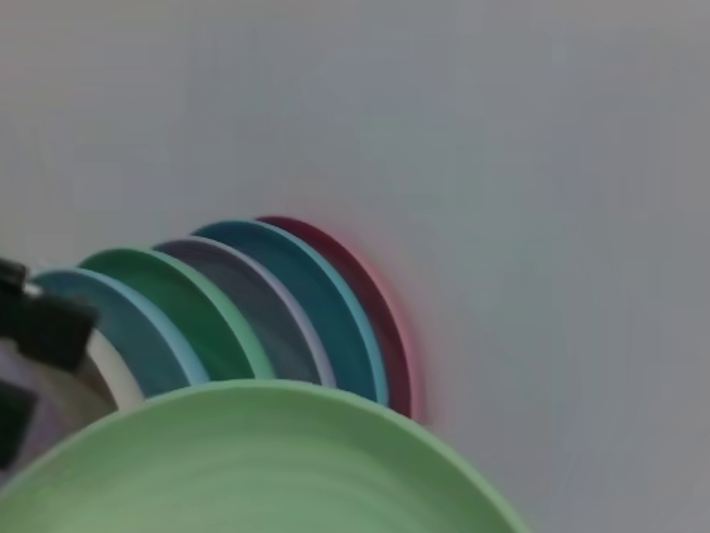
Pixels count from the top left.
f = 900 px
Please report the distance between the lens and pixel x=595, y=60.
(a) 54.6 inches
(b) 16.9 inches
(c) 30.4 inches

b

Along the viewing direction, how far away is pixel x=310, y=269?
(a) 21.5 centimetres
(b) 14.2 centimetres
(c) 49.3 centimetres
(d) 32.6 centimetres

c

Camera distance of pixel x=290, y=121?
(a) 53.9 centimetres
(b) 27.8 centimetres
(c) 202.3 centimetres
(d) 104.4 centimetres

a

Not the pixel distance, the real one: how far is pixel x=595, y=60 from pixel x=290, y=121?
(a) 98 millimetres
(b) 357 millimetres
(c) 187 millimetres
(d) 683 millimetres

c

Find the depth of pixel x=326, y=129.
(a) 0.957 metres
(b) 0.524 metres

b

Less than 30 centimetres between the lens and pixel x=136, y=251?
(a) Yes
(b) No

b

